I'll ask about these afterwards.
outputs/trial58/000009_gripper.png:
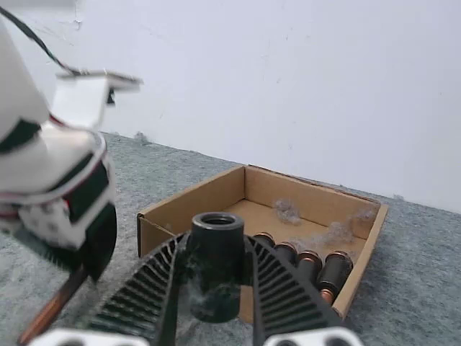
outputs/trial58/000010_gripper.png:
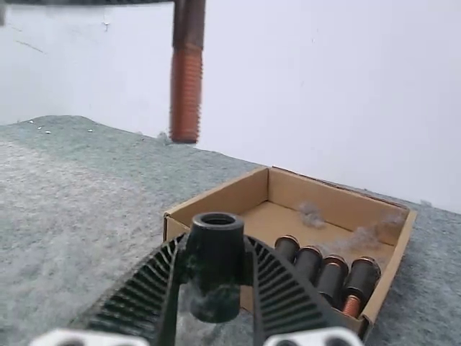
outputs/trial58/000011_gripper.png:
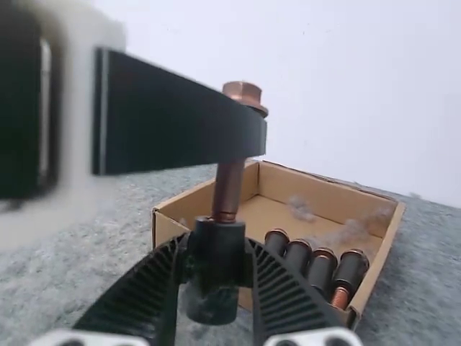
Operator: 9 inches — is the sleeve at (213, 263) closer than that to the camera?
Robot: yes
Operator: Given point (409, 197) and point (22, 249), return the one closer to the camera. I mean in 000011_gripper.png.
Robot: point (22, 249)
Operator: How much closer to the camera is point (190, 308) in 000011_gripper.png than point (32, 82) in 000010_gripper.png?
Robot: 23.2 inches
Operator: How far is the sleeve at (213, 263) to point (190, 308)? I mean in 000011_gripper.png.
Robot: 0.8 inches
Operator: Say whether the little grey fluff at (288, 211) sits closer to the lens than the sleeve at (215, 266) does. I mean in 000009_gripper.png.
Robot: no
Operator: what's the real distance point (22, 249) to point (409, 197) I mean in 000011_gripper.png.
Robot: 16.6 inches
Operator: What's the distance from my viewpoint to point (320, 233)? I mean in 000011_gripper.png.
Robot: 12.4 inches
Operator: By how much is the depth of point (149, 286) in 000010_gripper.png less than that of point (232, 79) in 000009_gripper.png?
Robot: 14.0 inches
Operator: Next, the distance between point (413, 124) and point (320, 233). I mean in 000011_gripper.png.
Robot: 7.3 inches
